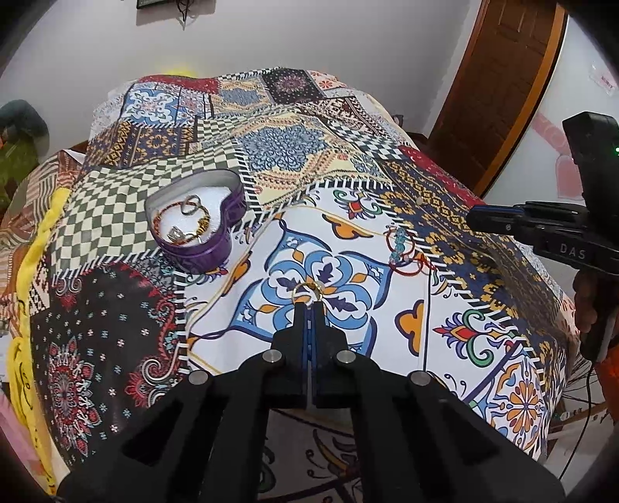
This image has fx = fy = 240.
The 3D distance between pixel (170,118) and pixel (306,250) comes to 16.7 inches.
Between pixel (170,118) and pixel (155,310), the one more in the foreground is pixel (155,310).
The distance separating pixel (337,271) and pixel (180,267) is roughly 5.2 inches.
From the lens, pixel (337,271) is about 6.2 inches away.
